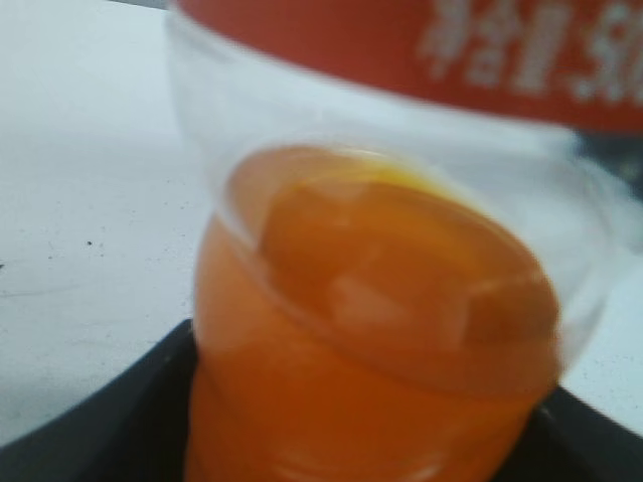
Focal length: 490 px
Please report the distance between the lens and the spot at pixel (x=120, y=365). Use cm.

Somewhere near 14.2 centimeters.

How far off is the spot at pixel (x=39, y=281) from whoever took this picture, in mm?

The depth is 163 millimeters.

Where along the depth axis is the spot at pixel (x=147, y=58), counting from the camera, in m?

Looks like 0.345 meters.

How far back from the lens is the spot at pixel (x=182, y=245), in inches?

Maybe 7.4 inches.

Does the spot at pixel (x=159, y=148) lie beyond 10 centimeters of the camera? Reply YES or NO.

YES

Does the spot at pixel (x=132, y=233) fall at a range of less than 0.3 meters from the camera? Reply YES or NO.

YES

